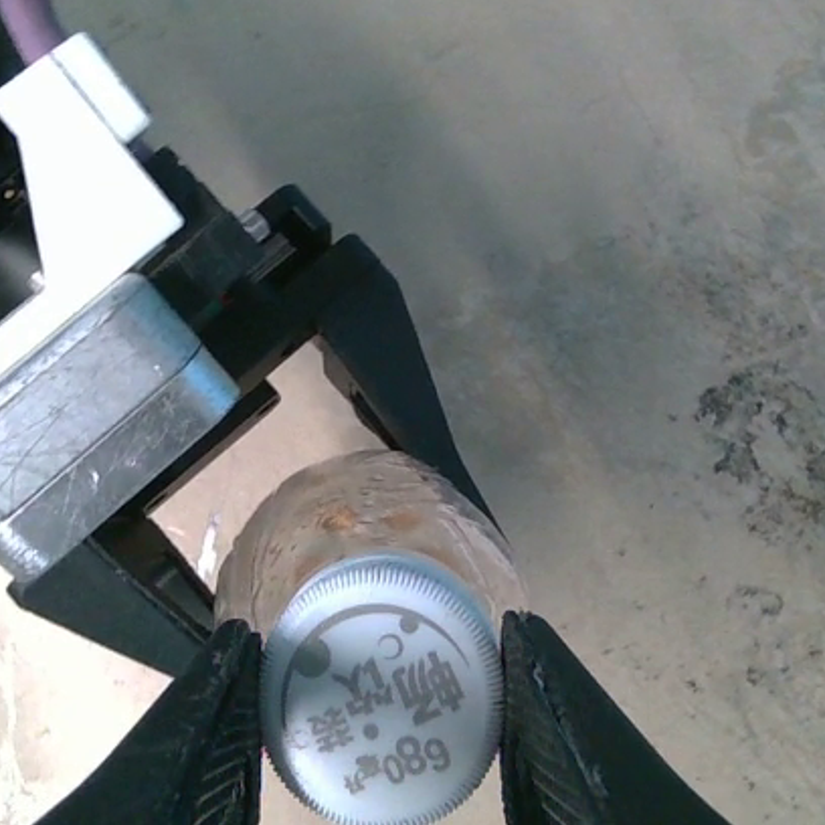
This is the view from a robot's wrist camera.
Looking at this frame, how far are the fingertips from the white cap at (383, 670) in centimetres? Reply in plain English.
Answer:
The fingertips are 0.6 centimetres from the white cap at (383, 670).
